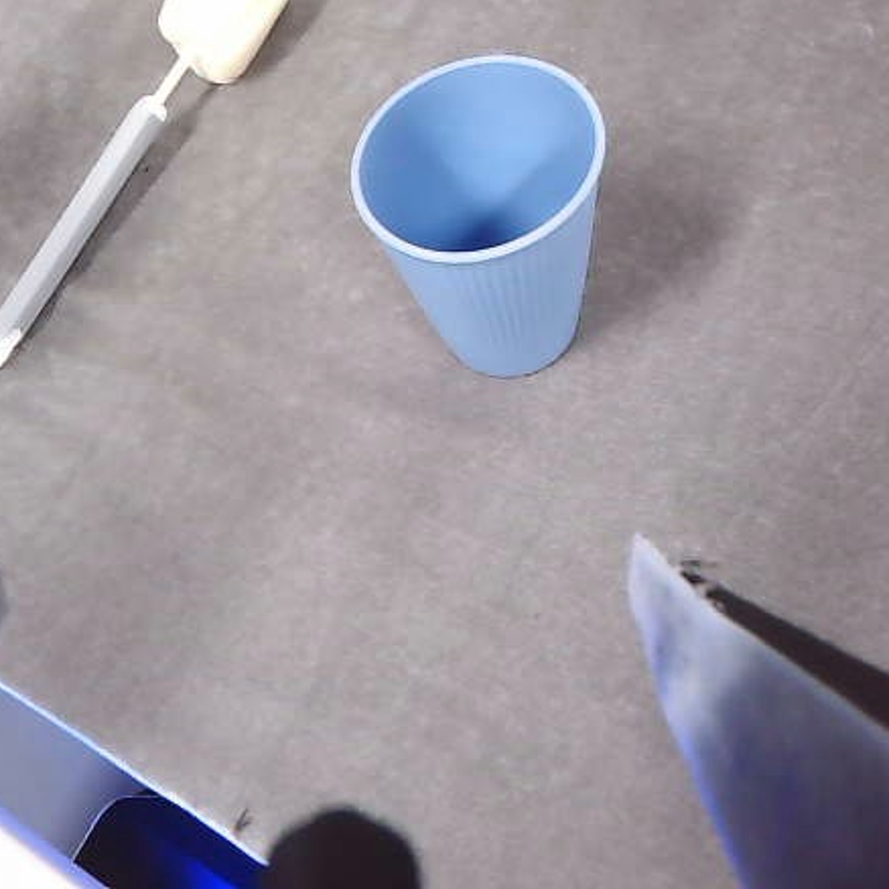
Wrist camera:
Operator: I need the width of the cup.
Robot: My estimate is 3.0 inches.
